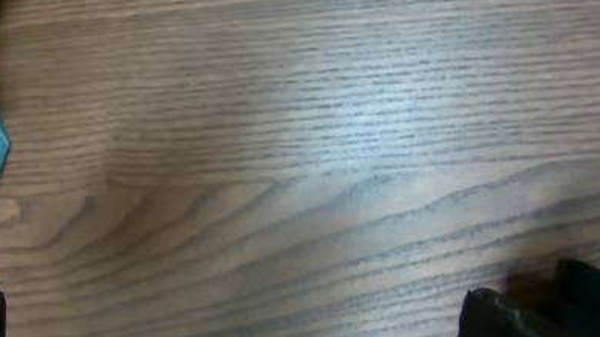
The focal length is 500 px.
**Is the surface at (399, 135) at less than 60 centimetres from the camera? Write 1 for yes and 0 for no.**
1

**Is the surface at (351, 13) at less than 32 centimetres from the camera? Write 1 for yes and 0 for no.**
1

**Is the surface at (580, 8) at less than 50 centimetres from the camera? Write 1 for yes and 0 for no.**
1

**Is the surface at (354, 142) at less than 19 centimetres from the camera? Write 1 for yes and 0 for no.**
0

